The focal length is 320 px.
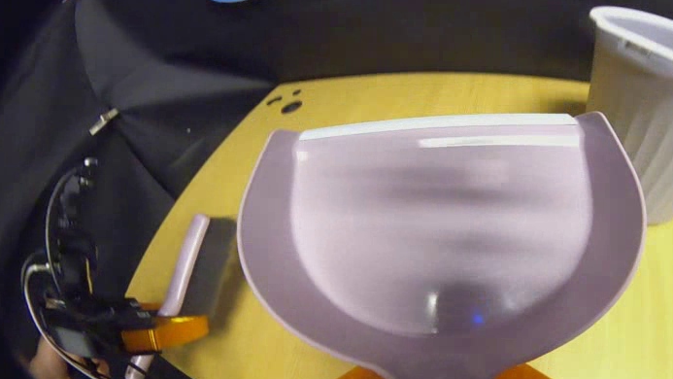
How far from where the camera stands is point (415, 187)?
0.17 meters

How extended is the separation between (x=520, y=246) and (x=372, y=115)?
0.38 meters

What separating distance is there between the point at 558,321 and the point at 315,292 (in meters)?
0.12

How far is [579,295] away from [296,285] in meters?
0.14

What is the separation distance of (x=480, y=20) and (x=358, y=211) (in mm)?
399

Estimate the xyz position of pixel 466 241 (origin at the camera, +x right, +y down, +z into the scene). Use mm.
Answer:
(65, 30, 145)

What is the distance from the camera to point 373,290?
0.15 metres

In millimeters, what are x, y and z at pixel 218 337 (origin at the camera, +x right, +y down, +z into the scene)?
(-153, 183, 308)

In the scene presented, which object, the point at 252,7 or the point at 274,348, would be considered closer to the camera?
the point at 274,348

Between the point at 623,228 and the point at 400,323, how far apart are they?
0.12m

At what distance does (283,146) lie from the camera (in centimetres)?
19.4

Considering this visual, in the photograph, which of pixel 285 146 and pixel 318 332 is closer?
pixel 318 332

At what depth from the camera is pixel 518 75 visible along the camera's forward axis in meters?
0.43

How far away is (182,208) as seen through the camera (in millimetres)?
500

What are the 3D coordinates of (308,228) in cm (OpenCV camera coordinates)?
(-1.7, 2.5, 18.1)

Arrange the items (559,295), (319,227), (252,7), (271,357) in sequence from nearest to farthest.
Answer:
(559,295) → (319,227) → (271,357) → (252,7)

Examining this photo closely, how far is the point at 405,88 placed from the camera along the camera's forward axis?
0.50 metres

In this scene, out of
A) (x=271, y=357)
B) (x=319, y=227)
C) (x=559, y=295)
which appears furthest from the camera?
(x=271, y=357)

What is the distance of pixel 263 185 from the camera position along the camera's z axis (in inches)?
6.98

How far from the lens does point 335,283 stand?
160 mm

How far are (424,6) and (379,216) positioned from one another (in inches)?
15.51

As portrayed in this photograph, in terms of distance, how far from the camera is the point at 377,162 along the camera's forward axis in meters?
0.18
